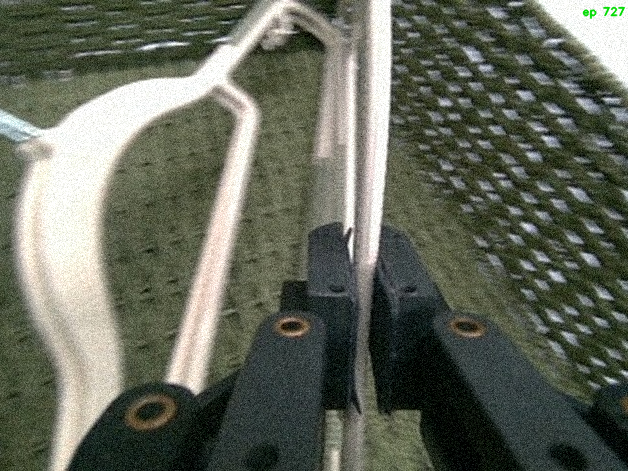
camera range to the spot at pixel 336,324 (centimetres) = 8.0
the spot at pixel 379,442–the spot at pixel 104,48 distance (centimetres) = 27.1
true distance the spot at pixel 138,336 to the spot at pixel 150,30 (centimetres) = 18.9
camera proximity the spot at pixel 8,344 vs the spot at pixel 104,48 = spot at pixel 8,344
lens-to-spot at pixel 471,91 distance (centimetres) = 23.0
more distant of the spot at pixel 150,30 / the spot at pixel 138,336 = spot at pixel 150,30
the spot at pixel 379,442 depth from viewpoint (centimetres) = 19.0
